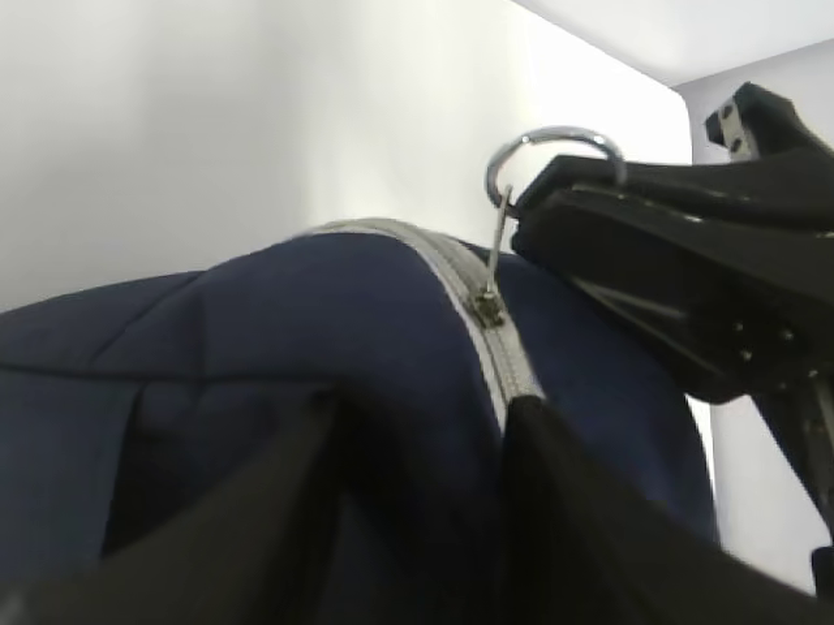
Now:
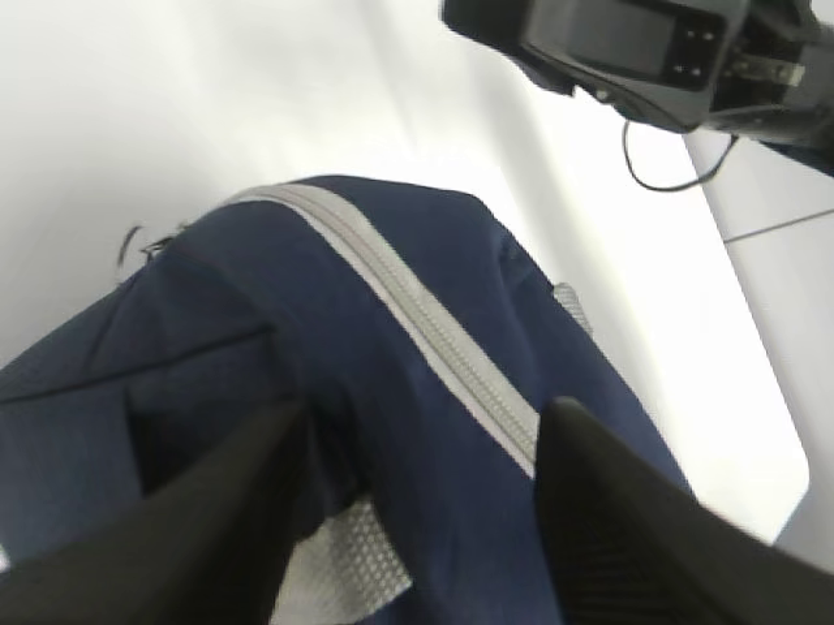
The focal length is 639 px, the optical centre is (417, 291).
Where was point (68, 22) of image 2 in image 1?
out of view
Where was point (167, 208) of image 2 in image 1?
[191, 183]
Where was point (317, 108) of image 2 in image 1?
[377, 130]
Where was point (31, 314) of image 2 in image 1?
[0, 254]
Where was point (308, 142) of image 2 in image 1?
[358, 161]
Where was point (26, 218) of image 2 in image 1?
[33, 143]
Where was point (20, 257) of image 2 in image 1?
[10, 185]
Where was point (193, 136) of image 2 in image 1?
[244, 115]
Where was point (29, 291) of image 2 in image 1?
[6, 227]
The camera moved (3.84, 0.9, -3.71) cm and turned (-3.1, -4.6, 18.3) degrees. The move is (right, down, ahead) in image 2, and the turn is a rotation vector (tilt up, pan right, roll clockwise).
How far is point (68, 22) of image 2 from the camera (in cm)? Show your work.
In image 1: out of view, so can't triangulate
Depth by eye: about 32.9 cm
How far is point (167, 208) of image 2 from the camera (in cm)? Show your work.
In image 1: (191, 183)
Lens distortion: small
With the camera's turn undone = (191, 183) rotated by (3.1, 4.6, -18.3) degrees = (218, 218)
Disparity in x = 218 - 167 = 51 px
Pixels from centre = 218 - 417 = -199 px
Depth = (focal length * move right - pixels from centre * move ahead) / disparity = (639 * 3.84 - (-199) * (-3.71)) / 51 = (2453.76 - 738.29) / 51 = 1715.47 / 51 = 33.6 cm
